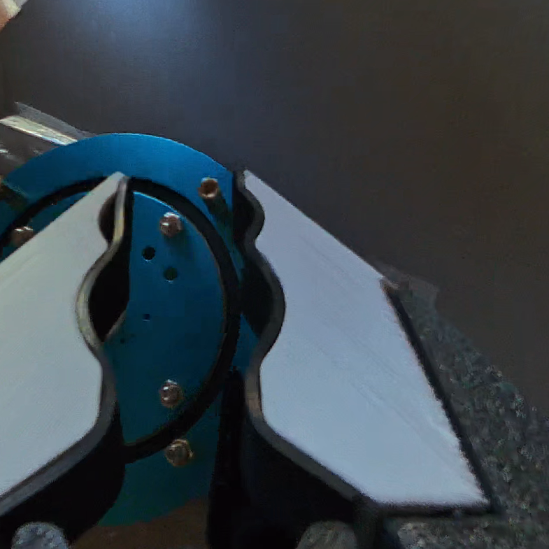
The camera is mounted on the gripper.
**Question:** I want to know how far the surface at (363, 102) is from the camera.
**Answer:** Roughly 20.4 centimeters from the viewpoint.

**Question:** If I'm looking through this camera, how far away is the surface at (11, 342)?
**Answer:** I'd estimate 8.0 centimeters.

**Question:** Need to know if the surface at (382, 430) is further from the camera than the surface at (148, 5).
**Answer:** no

**Question:** i need the depth for the surface at (291, 125)
**Answer:** About 20.5 centimeters from the camera.

**Question:** From the camera's point of view, which is nearer: the surface at (85, 135) or the surface at (503, 364)?
**Answer:** The closer one is the surface at (503, 364).

